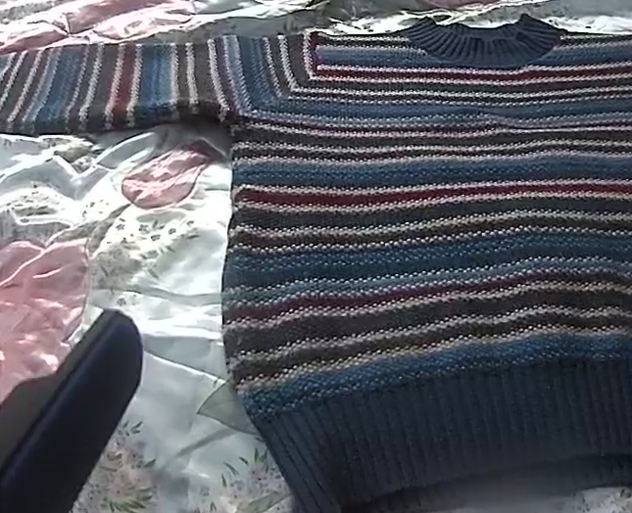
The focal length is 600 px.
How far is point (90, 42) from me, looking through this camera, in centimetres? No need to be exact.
66 centimetres
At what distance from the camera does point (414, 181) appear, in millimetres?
527 millimetres
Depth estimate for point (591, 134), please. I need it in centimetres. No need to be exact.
54 centimetres
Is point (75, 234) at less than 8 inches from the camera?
no
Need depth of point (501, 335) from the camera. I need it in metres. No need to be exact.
0.42 metres
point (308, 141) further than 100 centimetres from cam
no
